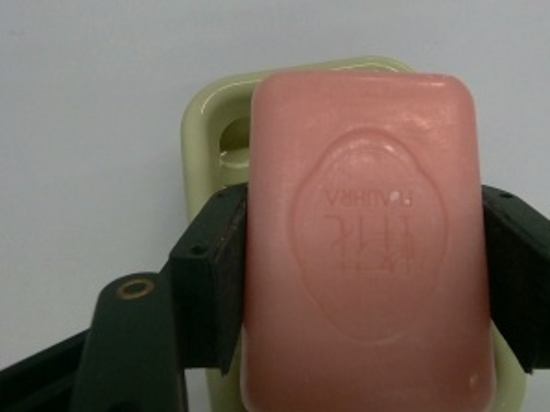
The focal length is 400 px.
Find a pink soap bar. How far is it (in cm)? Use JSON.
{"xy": [368, 322], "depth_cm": 7.6}
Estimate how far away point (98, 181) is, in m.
0.155
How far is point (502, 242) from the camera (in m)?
0.081
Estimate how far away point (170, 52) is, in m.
0.176
